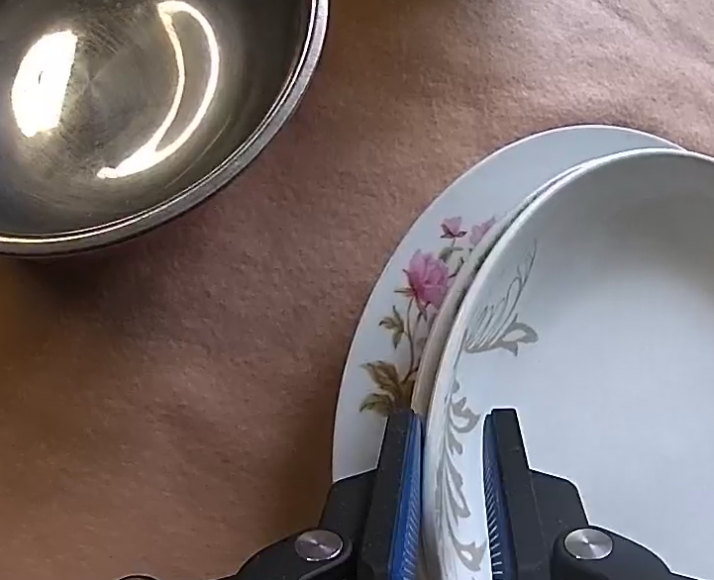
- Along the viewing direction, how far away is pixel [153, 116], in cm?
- 15.1 cm
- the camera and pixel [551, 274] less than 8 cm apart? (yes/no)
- No
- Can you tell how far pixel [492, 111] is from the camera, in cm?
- 19.6 cm
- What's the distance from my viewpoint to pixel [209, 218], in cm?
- 16.4 cm
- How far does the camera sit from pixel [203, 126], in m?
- 0.148 m
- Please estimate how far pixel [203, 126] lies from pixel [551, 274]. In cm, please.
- 9.8 cm
